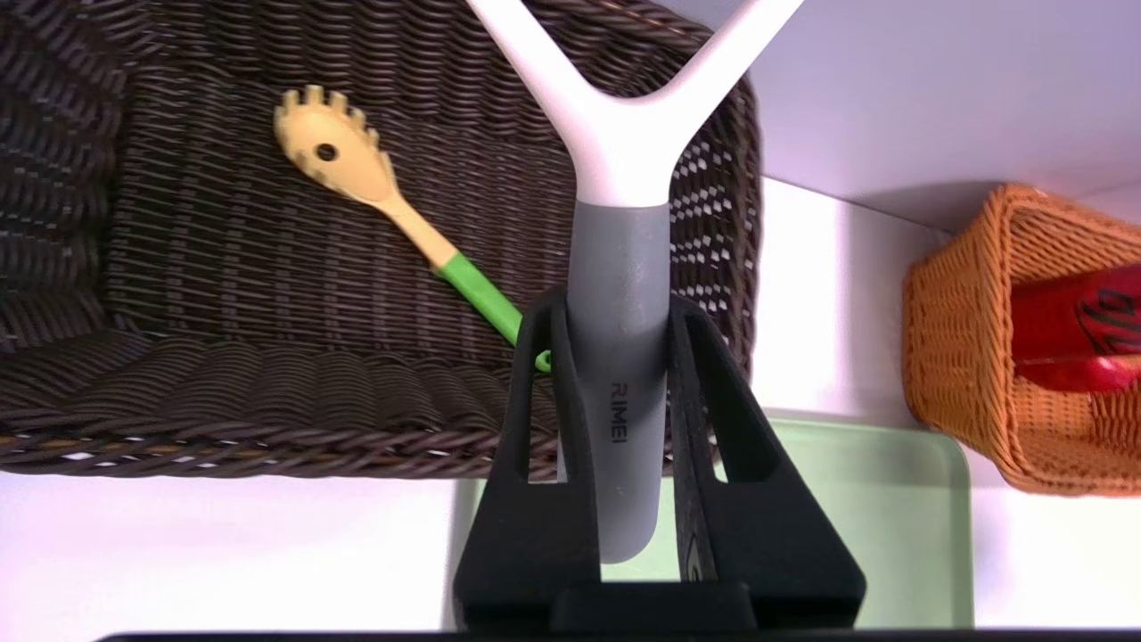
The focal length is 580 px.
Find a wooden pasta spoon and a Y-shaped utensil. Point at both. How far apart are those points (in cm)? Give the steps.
Wooden pasta spoon: pixel (357, 184), depth ≈ 27.4 cm
Y-shaped utensil: pixel (618, 267), depth ≈ 13.8 cm
Gap across the image ≈ 12.5 cm
Depth gap = 27.4 − 13.8 = 13.6 cm
Straight-line distance = √(gap across the image² + depth gap²) = √(12.5² + 13.6²) = 18.5 cm
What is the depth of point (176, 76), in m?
0.257
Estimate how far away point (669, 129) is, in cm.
13.1
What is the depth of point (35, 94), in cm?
20.5
